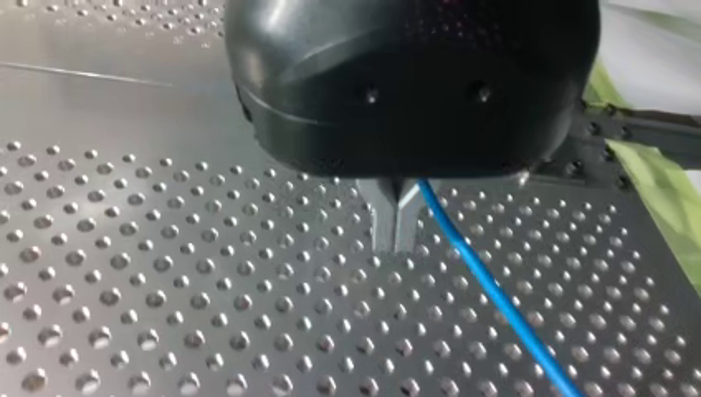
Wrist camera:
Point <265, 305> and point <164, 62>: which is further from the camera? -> point <164, 62>
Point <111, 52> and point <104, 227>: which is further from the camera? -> point <111, 52>
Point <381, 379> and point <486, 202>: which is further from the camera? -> point <486, 202>
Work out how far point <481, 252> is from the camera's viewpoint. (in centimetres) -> 30.4
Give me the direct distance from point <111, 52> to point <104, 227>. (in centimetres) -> 15.2
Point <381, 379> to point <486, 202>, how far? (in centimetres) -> 14.8
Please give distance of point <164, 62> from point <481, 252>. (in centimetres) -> 25.1
